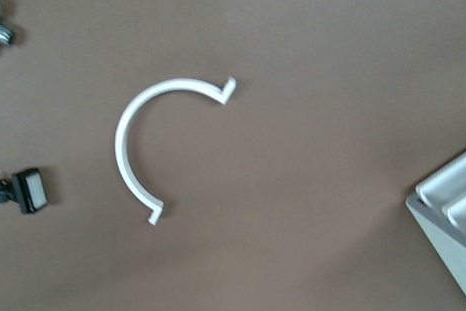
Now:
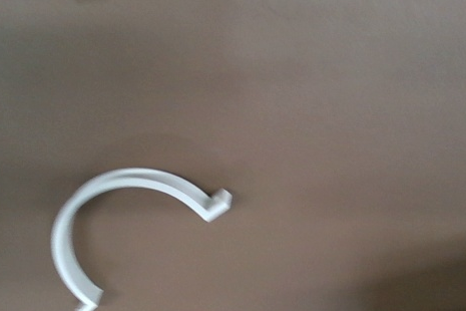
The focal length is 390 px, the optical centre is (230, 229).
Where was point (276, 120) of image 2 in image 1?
[250, 8]
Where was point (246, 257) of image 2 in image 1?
[266, 135]
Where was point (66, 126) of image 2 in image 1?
[103, 67]
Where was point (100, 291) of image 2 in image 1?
[163, 204]
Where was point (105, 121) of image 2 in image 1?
[129, 53]
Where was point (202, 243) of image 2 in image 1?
[228, 133]
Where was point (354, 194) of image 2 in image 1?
[332, 49]
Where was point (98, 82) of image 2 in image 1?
[117, 24]
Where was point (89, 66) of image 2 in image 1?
[107, 14]
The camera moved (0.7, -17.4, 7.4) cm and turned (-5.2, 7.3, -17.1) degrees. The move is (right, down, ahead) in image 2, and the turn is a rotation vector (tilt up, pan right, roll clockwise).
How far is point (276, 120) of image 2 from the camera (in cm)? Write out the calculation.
In image 1: (250, 8)
Lens distortion: small
Without the rotation = (250, 8) rotated by (5.2, -7.3, 17.1) degrees = (273, -29)
Shift in y = -29 - 120 = -149 px
Pixels from centre = -29 - 229 = -258 px
Depth = (focal length * move down - pixels from centre * move ahead) / shift = (390 * (-17.4) - (-258) * 7.4) / (-149) = (-6786 - (-1909.2)) / (-149) = -4876.8 / (-149) = 32.7 cm
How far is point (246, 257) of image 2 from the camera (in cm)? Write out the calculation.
In image 1: (266, 135)
Lens distortion: small
Without the rotation = (266, 135) rotated by (5.2, -7.3, 17.1) degrees = (249, 106)
Shift in y = 106 - 257 = -151 px
Pixels from centre = 106 - 229 = -123 px
Depth = (focal length * move down - pixels from centre * move ahead) / shift = (390 * (-17.4) - (-123) * 7.4) / (-151) = (-6786 - (-910.2)) / (-151) = -5875.8 / (-151) = 38.9 cm
